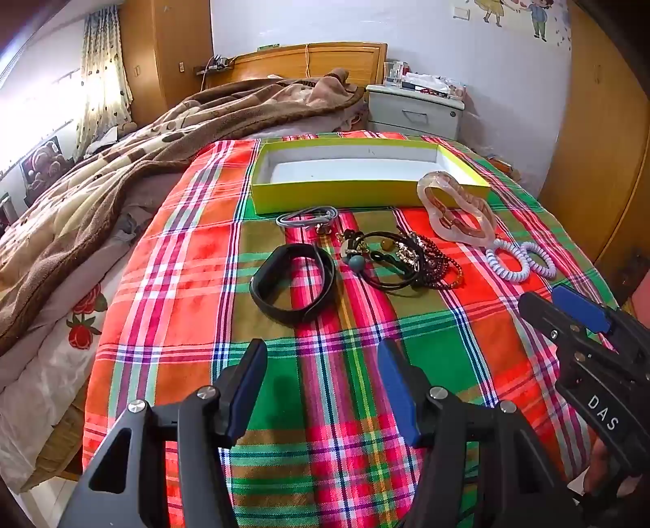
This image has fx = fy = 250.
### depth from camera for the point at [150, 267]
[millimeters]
Around 192 millimeters.

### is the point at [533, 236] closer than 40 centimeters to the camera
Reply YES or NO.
YES

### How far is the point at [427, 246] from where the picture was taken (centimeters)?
20.6 centimeters or so.

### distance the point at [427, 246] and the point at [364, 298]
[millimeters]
They're about 85 millimeters apart.

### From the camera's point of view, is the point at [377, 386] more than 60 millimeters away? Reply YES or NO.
YES

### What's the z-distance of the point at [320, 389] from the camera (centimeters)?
12.9 centimeters from the camera.

